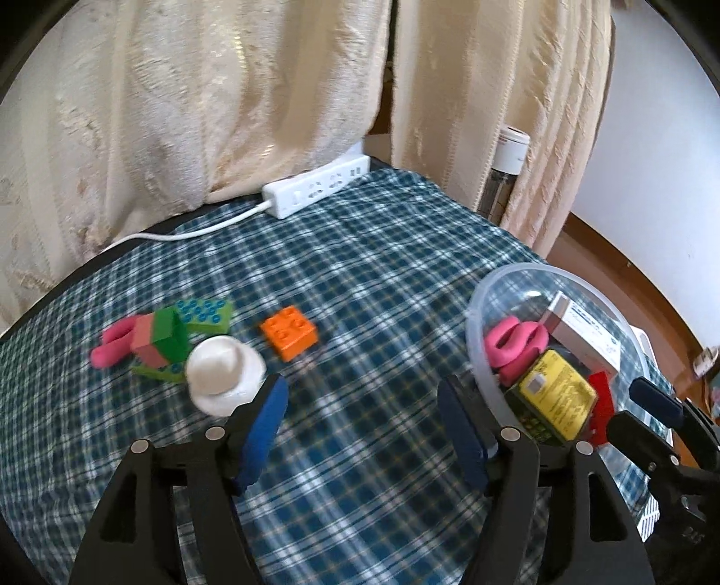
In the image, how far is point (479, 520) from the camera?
0.425 ft

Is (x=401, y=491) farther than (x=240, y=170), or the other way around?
(x=240, y=170)

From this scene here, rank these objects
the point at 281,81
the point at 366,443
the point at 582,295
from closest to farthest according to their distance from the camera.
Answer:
the point at 366,443 < the point at 582,295 < the point at 281,81

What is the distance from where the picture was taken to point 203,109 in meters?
0.226

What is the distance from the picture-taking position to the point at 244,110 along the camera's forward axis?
11.60 inches

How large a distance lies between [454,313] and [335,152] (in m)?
0.265

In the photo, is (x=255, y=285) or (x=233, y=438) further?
(x=255, y=285)

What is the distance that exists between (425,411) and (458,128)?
19.25 inches

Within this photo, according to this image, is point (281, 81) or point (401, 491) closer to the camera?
point (401, 491)

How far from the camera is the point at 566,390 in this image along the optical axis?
15.4 cm

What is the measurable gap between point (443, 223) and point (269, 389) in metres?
0.320

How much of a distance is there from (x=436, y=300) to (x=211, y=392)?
20.6cm

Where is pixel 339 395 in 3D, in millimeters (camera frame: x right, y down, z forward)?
(-15, 65, 191)

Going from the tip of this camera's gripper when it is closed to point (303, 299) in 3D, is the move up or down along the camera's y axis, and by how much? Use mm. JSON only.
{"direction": "up", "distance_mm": 39}

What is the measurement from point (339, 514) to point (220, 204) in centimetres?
40.8

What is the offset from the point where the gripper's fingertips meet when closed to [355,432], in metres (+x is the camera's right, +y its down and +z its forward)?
(-0.004, 0.052, 0.043)

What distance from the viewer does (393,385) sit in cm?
19.9

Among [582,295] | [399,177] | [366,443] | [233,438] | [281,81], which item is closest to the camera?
[233,438]

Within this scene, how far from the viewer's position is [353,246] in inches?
12.01

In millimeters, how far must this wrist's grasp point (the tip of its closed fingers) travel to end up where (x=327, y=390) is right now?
72

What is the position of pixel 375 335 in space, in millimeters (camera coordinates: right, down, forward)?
(11, 25, 227)

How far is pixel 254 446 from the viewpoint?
0.254 ft

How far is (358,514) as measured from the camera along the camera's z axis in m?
0.137

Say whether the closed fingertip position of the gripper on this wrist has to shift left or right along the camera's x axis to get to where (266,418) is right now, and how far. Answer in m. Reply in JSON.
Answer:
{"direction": "left", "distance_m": 0.035}

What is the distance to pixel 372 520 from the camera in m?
0.134

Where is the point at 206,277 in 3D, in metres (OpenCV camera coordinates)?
(-0.168, -0.029, 0.266)

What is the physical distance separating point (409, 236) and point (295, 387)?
0.729ft
